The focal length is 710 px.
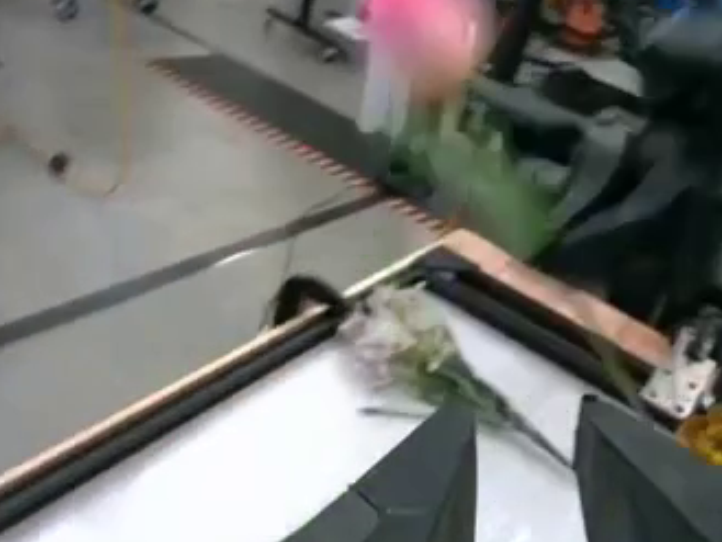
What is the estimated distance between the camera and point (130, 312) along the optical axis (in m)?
2.083

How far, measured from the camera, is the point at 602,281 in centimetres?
29.7

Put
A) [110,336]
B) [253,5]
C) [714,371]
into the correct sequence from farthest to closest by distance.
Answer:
[253,5], [110,336], [714,371]

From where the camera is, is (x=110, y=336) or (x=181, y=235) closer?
(x=110, y=336)

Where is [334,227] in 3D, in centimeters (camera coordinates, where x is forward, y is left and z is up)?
(272.2, 8.8, 16.2)

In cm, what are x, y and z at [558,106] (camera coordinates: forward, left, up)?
(109.2, -30.9, 25.8)

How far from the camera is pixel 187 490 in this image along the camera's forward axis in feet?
1.727

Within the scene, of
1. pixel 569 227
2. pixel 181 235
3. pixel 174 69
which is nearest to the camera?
pixel 569 227

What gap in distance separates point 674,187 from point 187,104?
336.6 centimetres

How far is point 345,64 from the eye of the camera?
4.489 m

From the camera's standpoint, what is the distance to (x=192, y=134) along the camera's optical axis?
3.171 metres

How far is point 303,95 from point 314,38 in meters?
0.992

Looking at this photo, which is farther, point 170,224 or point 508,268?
point 170,224

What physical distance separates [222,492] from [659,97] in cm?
40.1

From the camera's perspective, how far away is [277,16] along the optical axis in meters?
4.909

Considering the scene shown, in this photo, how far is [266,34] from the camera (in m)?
4.628

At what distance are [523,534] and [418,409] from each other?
151mm

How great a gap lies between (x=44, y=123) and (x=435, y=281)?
8.393 ft

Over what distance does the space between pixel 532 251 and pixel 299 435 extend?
359mm

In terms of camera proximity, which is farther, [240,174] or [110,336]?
[240,174]

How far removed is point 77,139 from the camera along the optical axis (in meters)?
2.910

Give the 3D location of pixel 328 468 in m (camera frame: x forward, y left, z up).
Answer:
(0.567, 0.025, -0.157)

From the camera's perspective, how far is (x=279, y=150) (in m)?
3.209
